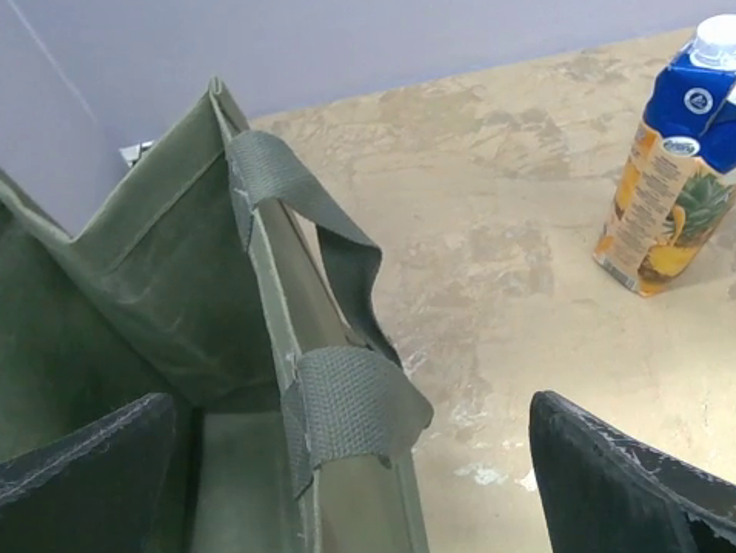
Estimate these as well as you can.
camera range to the point at (170, 319) (inches) = 13.5
depth to the canvas bag at pixel (37, 331) (inches) = 13.8
farther-by the point at (111, 358) vs the point at (136, 174) (inches) = 5.3
